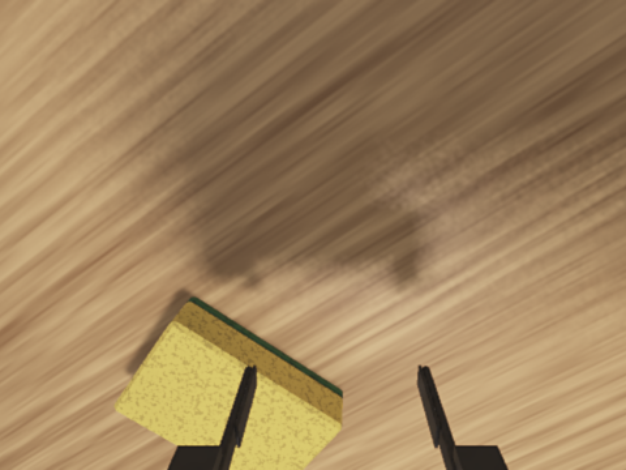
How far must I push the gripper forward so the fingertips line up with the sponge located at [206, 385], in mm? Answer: 36 millimetres forward.
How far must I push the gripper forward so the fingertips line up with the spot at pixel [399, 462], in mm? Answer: 63 millimetres forward.
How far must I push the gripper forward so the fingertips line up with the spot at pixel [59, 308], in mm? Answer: 72 millimetres forward.
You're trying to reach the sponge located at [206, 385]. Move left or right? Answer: left
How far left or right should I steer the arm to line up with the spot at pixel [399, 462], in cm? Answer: 4.2 centimetres right, approximately.
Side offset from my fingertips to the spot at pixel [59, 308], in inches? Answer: Best guess: 6.6 inches left.
